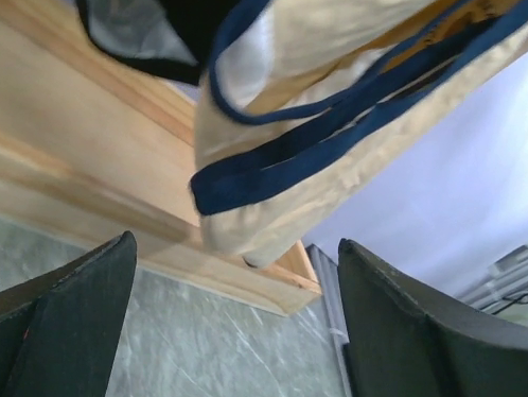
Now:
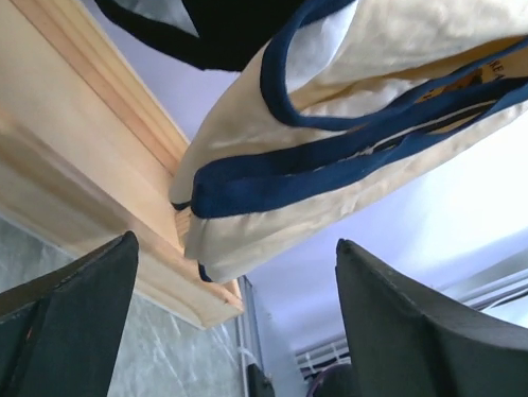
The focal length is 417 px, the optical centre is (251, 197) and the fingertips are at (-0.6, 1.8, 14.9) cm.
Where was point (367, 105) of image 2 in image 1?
[340, 84]
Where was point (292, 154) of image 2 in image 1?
[275, 145]
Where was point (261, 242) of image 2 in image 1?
[270, 228]
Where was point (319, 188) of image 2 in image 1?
[300, 174]
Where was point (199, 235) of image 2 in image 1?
[207, 231]
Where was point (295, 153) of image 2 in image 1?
[277, 144]
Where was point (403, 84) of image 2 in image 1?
[373, 54]
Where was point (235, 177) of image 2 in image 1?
[218, 178]
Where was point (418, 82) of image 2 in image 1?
[388, 48]
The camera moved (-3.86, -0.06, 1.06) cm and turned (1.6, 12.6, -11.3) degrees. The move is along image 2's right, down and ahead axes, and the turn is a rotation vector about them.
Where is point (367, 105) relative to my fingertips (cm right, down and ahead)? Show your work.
Match in image 1: (340, 84)
Lens distortion: small
Without the rotation = (340, 84) rotated by (-1.6, -12.6, 11.3) degrees = (266, 109)
Parallax in x = 266 - 367 = -101 px
Pixels from centre = 266 - 251 = 15 px
Depth = (focal length · move right - pixels from centre · move ahead) / parallax = (417 · (-3.86) - 15 · 1.06) / (-101) = (-1609.62 - 15.9) / (-101) = -1625.52 / (-101) = 16.1 cm
Right of the camera = (x - centre x) · depth / focal length = (367 - 251) · 16.1 / 417 = 4.5 cm
Down from the camera = (y - centre y) · depth / focal length = (105 - 197) · 16.1 / 417 = -3.6 cm
Offset = (right, down, depth) - fingertips = (4.5, -3.6, 16.1) - (-0.6, 1.8, 14.9) = (5.1, -5.4, 1.2) cm
If I closed now, would that point be between the fingertips? no
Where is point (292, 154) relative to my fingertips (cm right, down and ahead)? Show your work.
Match in image 1: (275, 145)
Lens distortion: small
Without the rotation = (275, 145) rotated by (-1.6, -12.6, 11.3) degrees = (192, 153)
Parallax in x = 192 - 292 = -100 px
Pixels from centre = 192 - 251 = -59 px
Depth = (focal length · move right - pixels from centre · move ahead) / parallax = (417 · (-3.86) - (-59) · 1.06) / (-100) = (-1609.62 - (-62.54)) / (-100) = -1547.08 / (-100) = 15.5 cm
Right of the camera = (x - centre x) · depth / focal length = (292 - 251) · 15.5 / 417 = 1.5 cm
Down from the camera = (y - centre y) · depth / focal length = (154 - 197) · 15.5 / 417 = -1.6 cm
Offset = (right, down, depth) - fingertips = (1.5, -1.6, 15.5) - (-0.6, 1.8, 14.9) = (2.1, -3.4, 0.6) cm
If I closed now, would that point be between the fingertips? no
